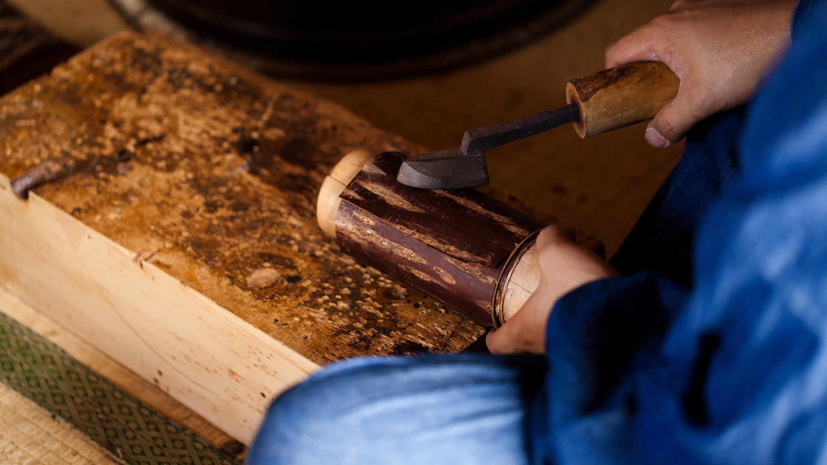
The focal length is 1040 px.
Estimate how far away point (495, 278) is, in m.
0.638
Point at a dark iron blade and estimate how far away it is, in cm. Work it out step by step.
Location: (474, 151)
Edge pixels: (403, 183), (576, 107)
Size in the image = sqrt((576 - 403)^2 + (183 - 107)^2) = 189 px
Actual size ≈ 12.0 cm
Distance from the camera = focal length * actual size / size in the image = 1040 * 12.0 / 189 = 66.0 cm
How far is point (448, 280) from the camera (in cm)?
65.6
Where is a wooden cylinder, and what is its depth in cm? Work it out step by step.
Location: (433, 237)
Edge pixels: (322, 185), (536, 285)
Size in the image = sqrt((536 - 322)^2 + (285 - 185)^2) = 236 px
Actual size ≈ 15.1 cm
Distance from the camera = focal length * actual size / size in the image = 1040 * 15.1 / 236 = 66.5 cm
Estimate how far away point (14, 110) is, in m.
0.803
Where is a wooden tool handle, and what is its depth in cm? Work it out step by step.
Location: (621, 96)
Edge pixels: (580, 109), (677, 78)
Size in the image = sqrt((677 - 580)^2 + (109 - 78)^2) = 102 px
Actual size ≈ 6.4 cm
Distance from the camera = focal length * actual size / size in the image = 1040 * 6.4 / 102 = 65.3 cm
